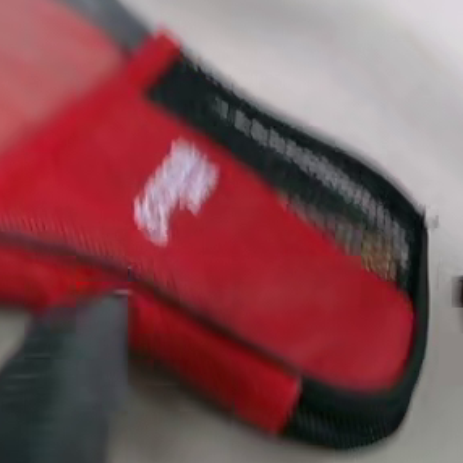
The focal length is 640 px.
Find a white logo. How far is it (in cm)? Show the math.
Location: (183, 182)
Edges: (149, 177), (198, 211)
Size in the image = √((198 - 149)² + (211 - 177)²) = 60 px
Real size ≈ 1.7 cm
Distance = focal length × real size / size in the image = 640 × 1.7 / 60 = 18.1 cm
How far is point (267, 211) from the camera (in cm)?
19.5
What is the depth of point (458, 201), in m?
0.287
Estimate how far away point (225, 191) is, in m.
0.193
